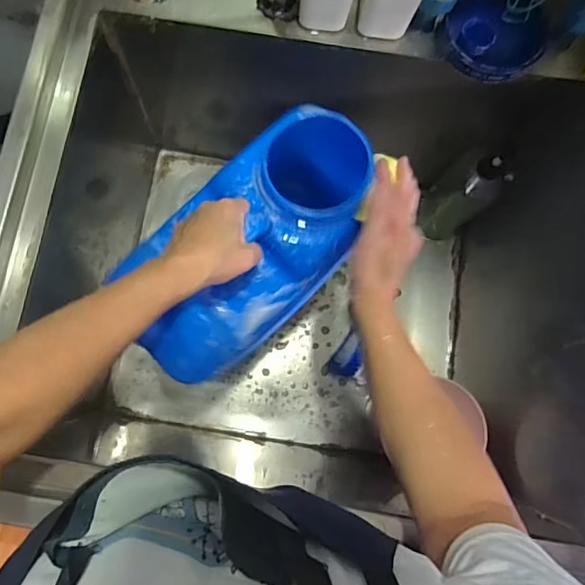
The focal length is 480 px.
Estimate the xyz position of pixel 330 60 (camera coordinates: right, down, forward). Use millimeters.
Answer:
(67, -413, 834)

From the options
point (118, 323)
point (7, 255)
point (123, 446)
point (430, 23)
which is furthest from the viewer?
point (123, 446)

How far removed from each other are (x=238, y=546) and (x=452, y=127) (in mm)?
744

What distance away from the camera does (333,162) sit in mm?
635

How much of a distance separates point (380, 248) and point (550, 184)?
48.5 cm

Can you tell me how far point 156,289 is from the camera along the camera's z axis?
1.264ft

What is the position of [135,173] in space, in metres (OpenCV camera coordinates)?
(-0.303, -0.231, 0.887)

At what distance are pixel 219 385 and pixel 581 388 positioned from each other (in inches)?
21.35

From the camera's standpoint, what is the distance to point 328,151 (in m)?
0.627

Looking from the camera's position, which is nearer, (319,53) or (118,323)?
(118,323)

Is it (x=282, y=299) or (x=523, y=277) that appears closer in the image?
(x=282, y=299)

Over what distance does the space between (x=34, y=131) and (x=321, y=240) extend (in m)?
0.335

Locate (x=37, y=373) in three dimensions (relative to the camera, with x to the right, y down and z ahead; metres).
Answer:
(-0.177, 0.056, 0.320)

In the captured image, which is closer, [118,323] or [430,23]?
[118,323]

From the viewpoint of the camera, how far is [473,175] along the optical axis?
731mm

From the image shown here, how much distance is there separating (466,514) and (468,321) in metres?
0.547

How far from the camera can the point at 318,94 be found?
871 mm

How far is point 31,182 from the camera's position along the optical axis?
501 millimetres

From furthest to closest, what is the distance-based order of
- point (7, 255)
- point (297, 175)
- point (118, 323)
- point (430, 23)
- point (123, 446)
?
1. point (123, 446)
2. point (297, 175)
3. point (430, 23)
4. point (7, 255)
5. point (118, 323)

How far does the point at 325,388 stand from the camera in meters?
0.873

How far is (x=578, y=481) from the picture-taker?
1.790 feet

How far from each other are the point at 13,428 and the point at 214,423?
1.828 feet

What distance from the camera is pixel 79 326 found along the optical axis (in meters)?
0.350
